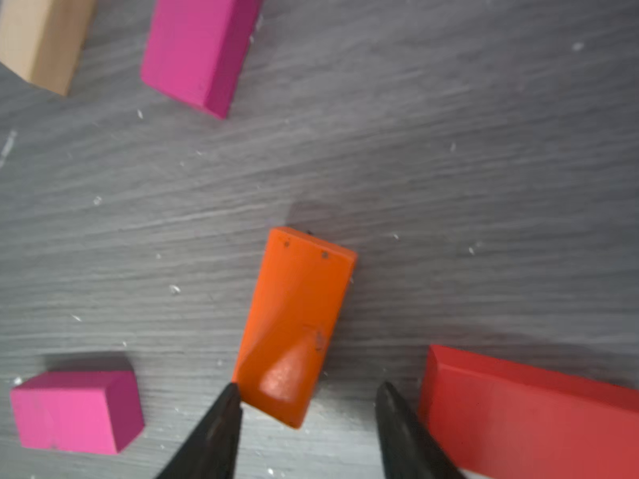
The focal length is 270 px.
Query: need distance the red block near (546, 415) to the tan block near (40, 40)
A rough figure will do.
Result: 21 centimetres
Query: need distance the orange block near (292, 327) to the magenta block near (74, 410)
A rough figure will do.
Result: 11 centimetres
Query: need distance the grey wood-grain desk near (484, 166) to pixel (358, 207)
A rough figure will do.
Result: 4 centimetres
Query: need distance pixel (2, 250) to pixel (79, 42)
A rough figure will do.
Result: 11 centimetres
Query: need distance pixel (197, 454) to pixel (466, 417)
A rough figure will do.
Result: 7 centimetres
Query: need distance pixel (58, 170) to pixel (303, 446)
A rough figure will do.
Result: 16 centimetres
